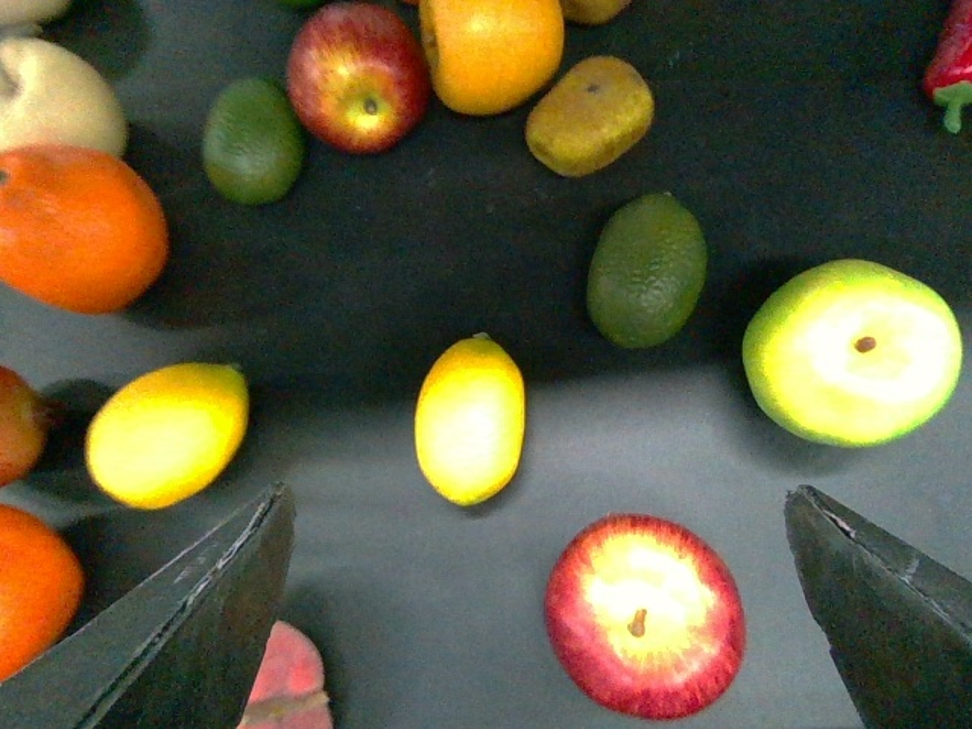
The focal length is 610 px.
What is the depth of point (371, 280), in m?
0.355
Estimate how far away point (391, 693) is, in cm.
29.8
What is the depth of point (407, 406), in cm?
33.2
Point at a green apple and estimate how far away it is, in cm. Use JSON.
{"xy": [852, 350], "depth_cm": 23.9}
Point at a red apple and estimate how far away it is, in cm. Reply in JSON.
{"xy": [646, 626], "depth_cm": 22.5}
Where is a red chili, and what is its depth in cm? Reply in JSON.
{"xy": [946, 84], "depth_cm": 30.3}
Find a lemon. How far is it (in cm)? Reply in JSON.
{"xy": [167, 433], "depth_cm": 29.4}
